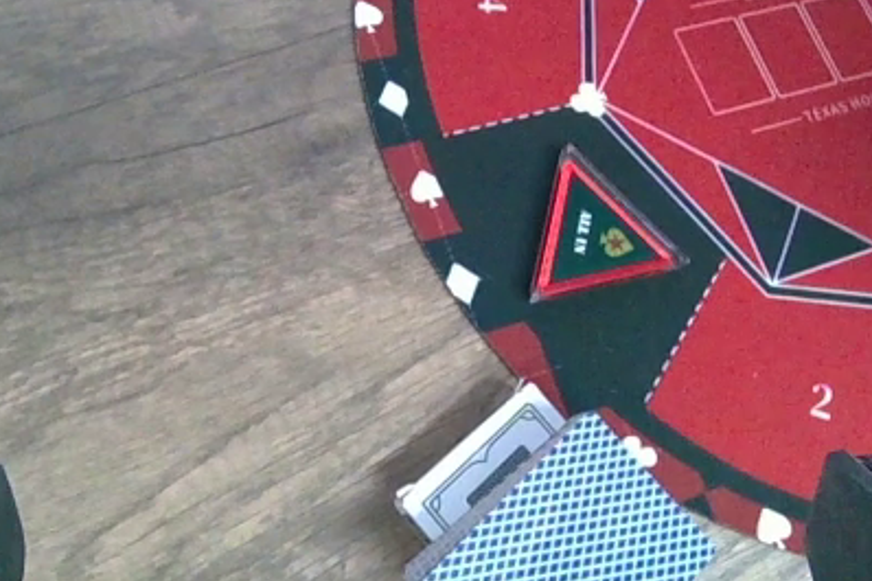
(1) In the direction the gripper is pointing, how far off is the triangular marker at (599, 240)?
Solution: Around 24.3 centimetres forward.
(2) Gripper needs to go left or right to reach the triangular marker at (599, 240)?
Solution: Right, I think.
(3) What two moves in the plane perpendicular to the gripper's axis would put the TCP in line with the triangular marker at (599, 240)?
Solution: Move 7.7 centimetres right and 9.3 centimetres down.
